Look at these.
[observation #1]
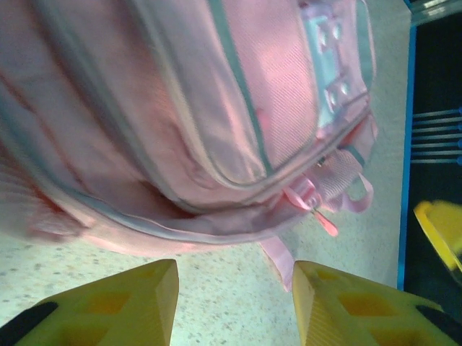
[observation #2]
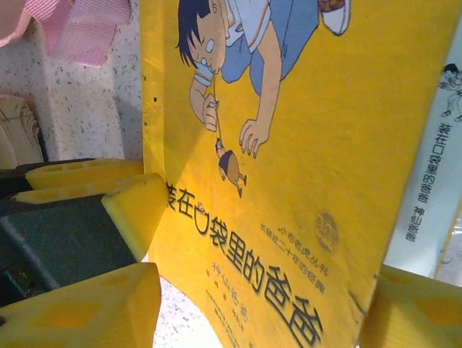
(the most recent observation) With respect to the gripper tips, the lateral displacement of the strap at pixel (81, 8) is 0.078 m left.
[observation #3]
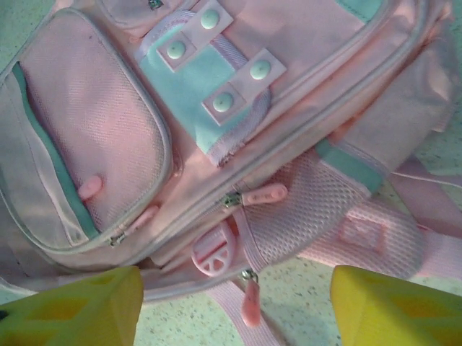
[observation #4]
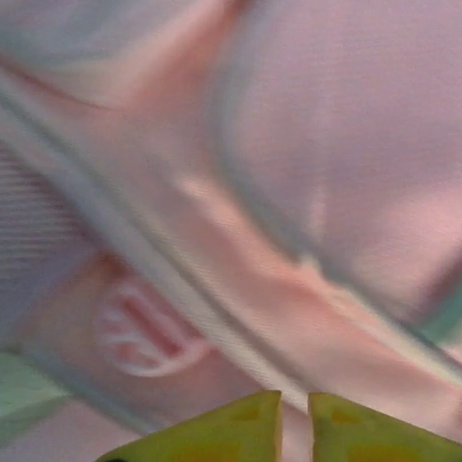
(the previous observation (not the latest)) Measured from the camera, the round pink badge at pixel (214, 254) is 0.188 m away.
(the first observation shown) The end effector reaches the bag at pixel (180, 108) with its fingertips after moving 0.031 m left, 0.034 m up and 0.084 m forward.
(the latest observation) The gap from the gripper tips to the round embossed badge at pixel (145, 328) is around 0.064 m.
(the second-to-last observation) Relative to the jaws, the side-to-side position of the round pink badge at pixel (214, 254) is 0.013 m left.
